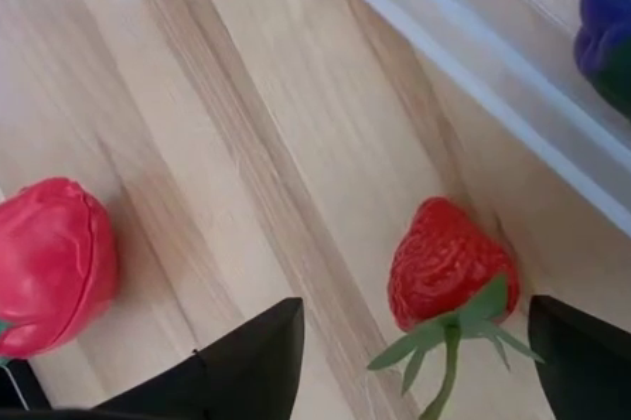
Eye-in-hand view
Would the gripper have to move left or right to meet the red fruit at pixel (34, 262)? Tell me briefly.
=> Looks like left.
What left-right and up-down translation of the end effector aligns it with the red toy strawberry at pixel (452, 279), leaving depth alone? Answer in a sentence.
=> Shift 0.7 centimetres right and 1.2 centimetres up.
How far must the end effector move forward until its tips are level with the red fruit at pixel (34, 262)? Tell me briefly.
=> Approximately 3.5 centimetres.
